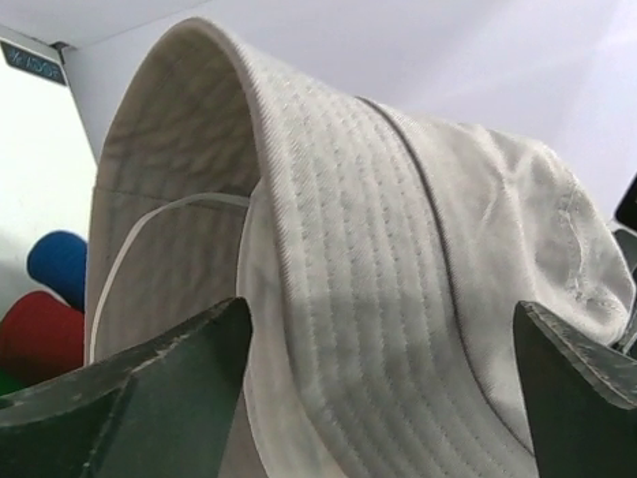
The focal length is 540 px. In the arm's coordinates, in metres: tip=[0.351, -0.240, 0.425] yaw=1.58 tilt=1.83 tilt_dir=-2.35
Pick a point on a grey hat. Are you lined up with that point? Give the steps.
Grey hat: pixel (409, 329)
Where the gripper would land if lowered straight down: (379, 311)
Error right in the image ~ 0.005 m
Error up in the image ~ -0.011 m
Image right, in the arm's axes = (cos(yaw), sin(yaw)) = (cos(1.58), sin(1.58)) = (-0.009, 1.000)
Image up, in the arm's axes = (-sin(yaw), cos(yaw)) = (-1.000, -0.009)
Move = error right * image right + error up * image up = 0.005 * (-0.009, 1.000) + (-0.011) * (-1.000, -0.009) = (0.011, 0.005) m
Goal = tip + move = (0.351, -0.240) + (0.011, 0.005) = (0.362, -0.235) m
Length of the move = sqrt(0.011**2 + 0.005**2) = 0.012 m
Lined up (within 0.02 m)? 0.012 < 0.02, so yes
